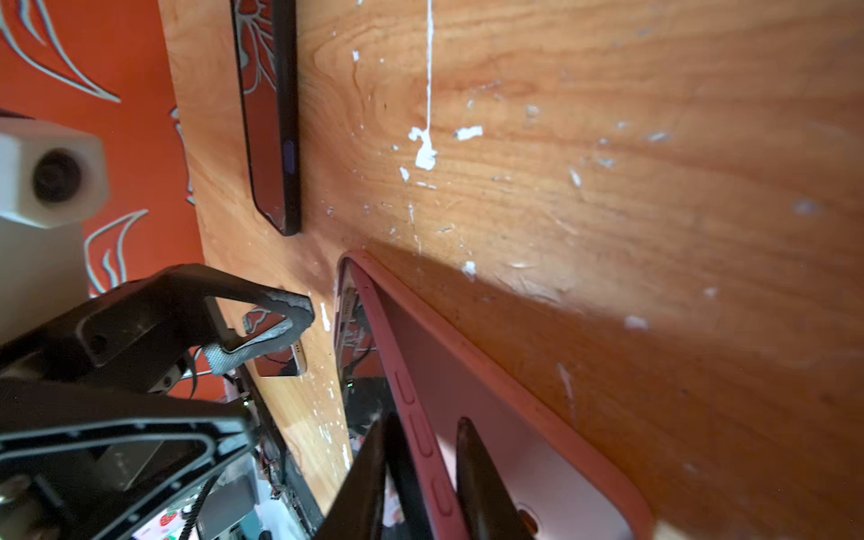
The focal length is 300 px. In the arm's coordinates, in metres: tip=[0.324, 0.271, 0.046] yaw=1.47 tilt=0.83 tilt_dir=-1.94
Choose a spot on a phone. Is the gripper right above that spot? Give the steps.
Phone: pixel (265, 21)
Going straight down, the gripper lands at: (479, 386)
Gap right in the image ≈ -0.141 m
Gap up in the image ≈ 0.148 m
Image right, in the arm's axes = (cos(yaw), sin(yaw)) = (cos(1.47), sin(1.47)) = (0.101, 0.995)
Image up, in the arm's axes = (-sin(yaw), cos(yaw)) = (-0.995, 0.101)
Move = gap right × image right + gap up × image up = -0.141 × (0.101, 0.995) + 0.148 × (-0.995, 0.101) = (-0.162, -0.125) m
New position = tip + move = (0.324, 0.271) + (-0.162, -0.125) = (0.162, 0.146) m
Length of the move = √((-0.162)² + (-0.125)²) = 0.205 m
Lined up (within 0.02 m)? 0.205 ≥ 0.02, so no
